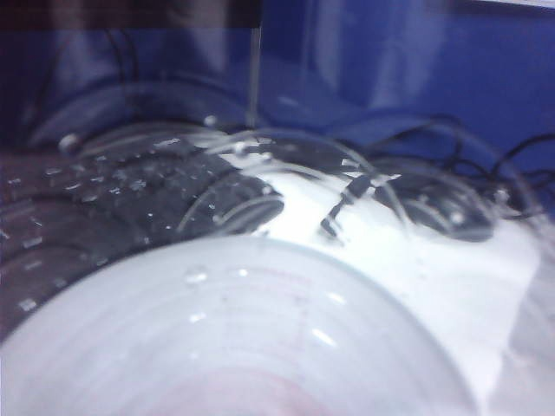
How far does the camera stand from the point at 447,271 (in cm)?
29.3

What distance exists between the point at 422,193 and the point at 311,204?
0.10 meters

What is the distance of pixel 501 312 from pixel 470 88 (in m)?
0.32

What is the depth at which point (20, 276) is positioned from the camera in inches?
7.93

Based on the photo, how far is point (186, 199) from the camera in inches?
11.53

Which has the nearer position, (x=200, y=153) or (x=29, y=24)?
(x=29, y=24)

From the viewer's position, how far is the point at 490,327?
24.6cm

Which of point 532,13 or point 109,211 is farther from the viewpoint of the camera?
point 532,13

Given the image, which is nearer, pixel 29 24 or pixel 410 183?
pixel 29 24

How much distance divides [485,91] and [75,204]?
455 mm

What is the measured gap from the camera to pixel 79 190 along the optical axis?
27.1 centimetres

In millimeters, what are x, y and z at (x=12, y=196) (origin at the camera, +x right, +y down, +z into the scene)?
(-172, -8, 249)

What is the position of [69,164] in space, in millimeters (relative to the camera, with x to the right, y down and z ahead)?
(-159, -33, 293)

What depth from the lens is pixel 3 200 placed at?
0.801 ft

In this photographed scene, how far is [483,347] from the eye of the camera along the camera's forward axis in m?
0.23

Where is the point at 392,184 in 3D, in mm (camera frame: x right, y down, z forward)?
(103, -24, 377)

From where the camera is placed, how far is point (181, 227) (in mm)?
266

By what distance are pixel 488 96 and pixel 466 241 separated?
0.23 metres

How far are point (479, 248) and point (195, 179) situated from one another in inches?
9.47

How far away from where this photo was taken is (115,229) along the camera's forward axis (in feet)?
0.82

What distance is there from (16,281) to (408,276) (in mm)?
239
